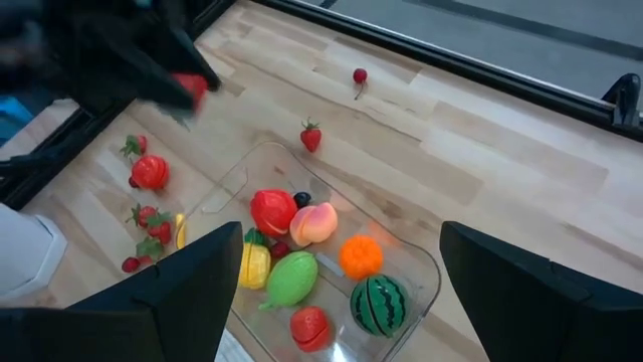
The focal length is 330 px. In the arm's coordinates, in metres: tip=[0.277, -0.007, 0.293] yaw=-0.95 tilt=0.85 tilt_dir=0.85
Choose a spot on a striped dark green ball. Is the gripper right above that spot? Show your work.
Striped dark green ball: at (379, 304)
Spot straight below the gripper: (395, 307)
Offset right in the image ~ -0.015 m
Offset up in the image ~ 0.003 m
Image right, in the arm's axes = (cos(yaw), sin(yaw)) = (cos(-0.95), sin(-0.95)) = (0.582, -0.813)
Image up, in the arm's axes = (-sin(yaw), cos(yaw)) = (0.813, 0.582)
Move = offset right * image right + offset up * image up = -0.015 * (0.582, -0.813) + 0.003 * (0.813, 0.582) = (-0.006, 0.014) m
Goal = tip + move = (0.277, -0.007) + (-0.006, 0.014) = (0.271, 0.007) m
Length of the move = sqrt((-0.006)**2 + 0.014**2) = 0.015 m
Lined up (within 0.02 m)? 0.015 < 0.02, so yes
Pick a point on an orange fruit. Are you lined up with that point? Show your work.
Orange fruit: at (359, 255)
Spot straight below the gripper: (395, 307)
Offset right in the image ~ -0.036 m
Offset up in the image ~ 0.058 m
Image right, in the arm's axes = (cos(yaw), sin(yaw)) = (cos(-0.95), sin(-0.95)) = (0.582, -0.813)
Image up, in the arm's axes = (-sin(yaw), cos(yaw)) = (0.813, 0.582)
Move = offset right * image right + offset up * image up = -0.036 * (0.582, -0.813) + 0.058 * (0.813, 0.582) = (0.026, 0.063) m
Goal = tip + move = (0.277, -0.007) + (0.026, 0.063) = (0.303, 0.056) m
Length of the move = sqrt(0.026**2 + 0.063**2) = 0.068 m
Lined up (within 0.02 m)? 0.068 >= 0.02, so no
